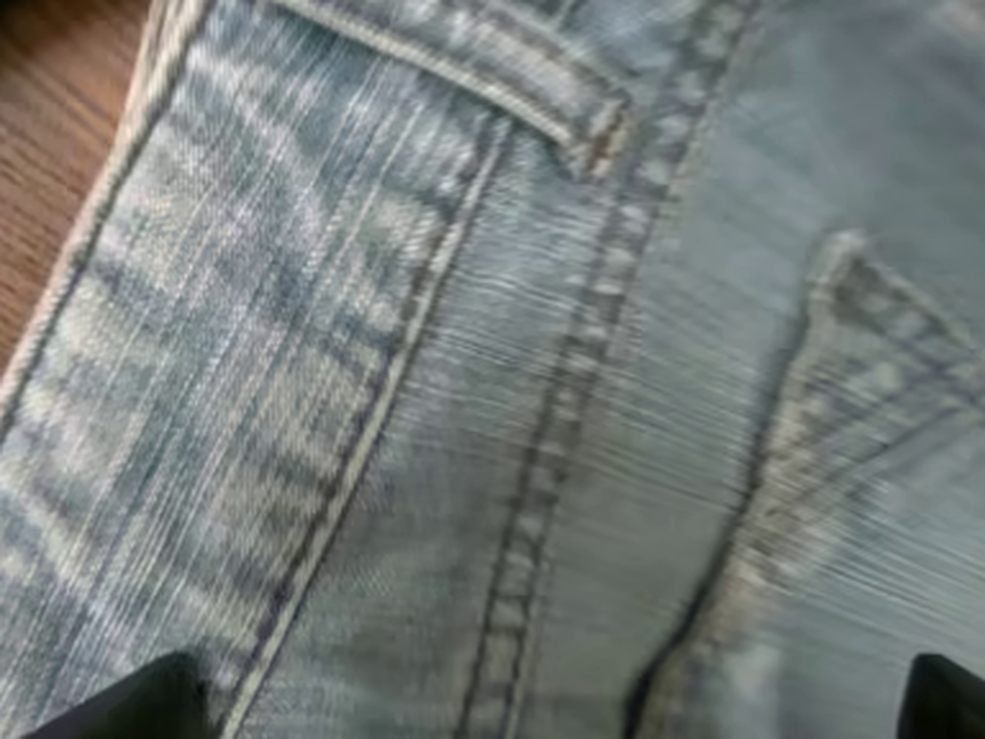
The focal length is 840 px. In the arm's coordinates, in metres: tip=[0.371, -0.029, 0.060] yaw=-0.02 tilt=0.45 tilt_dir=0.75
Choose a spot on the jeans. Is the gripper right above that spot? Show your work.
Jeans: pixel (704, 324)
Spot straight below the gripper: (439, 524)
Gap right in the image ≈ 0.057 m
Gap up in the image ≈ 0.038 m
Image right, in the arm's axes = (cos(yaw), sin(yaw)) = (cos(-0.02), sin(-0.02)) = (1.000, -0.020)
Image up, in the arm's axes = (-sin(yaw), cos(yaw)) = (0.020, 1.000)
Move = gap right · image right + gap up · image up = 0.057 · (1.000, -0.020) + 0.038 · (0.020, 1.000) = (0.058, 0.037) m
New position = tip + move = (0.371, -0.029) + (0.058, 0.037) = (0.429, 0.008) m
Length of the move = √(0.058² + 0.037²) = 0.069 m
Lined up (within 0.02 m)? 0.069 ≥ 0.02, so no
